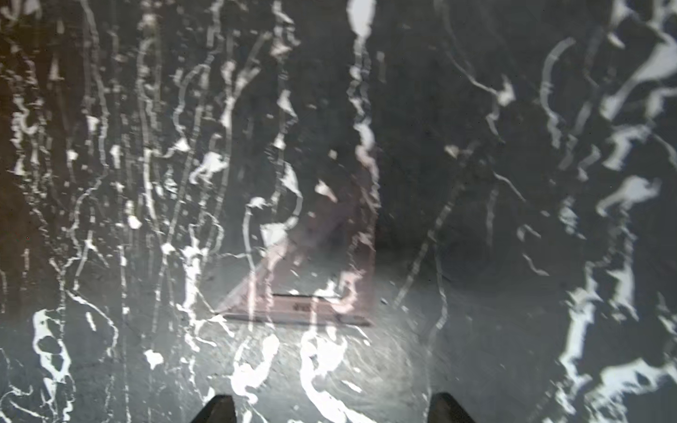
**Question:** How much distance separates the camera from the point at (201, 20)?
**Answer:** 6.2 in

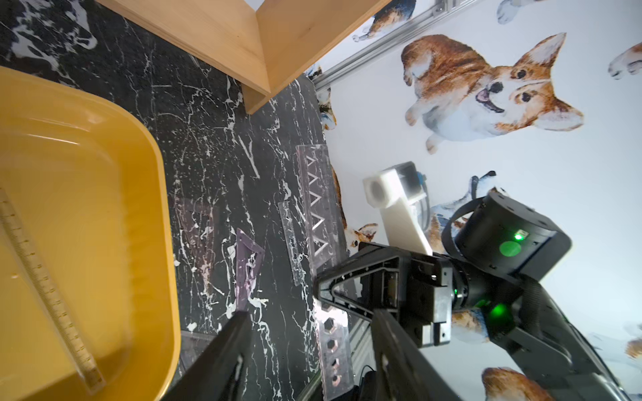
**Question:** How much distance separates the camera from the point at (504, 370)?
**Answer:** 20.6 in

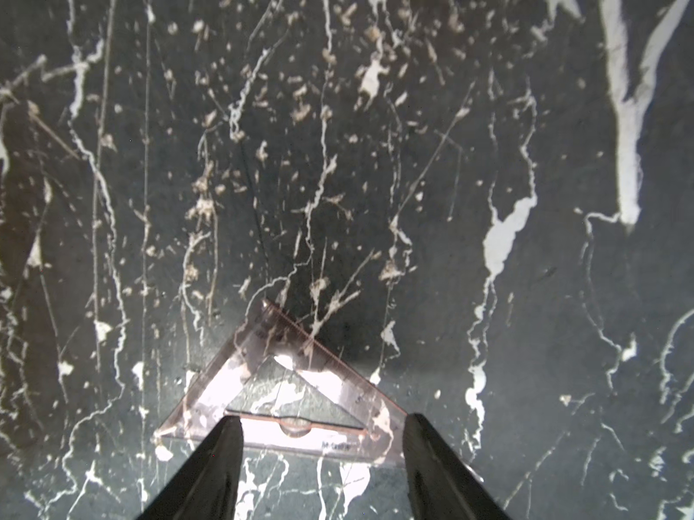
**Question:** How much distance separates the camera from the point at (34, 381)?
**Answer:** 4.0 in

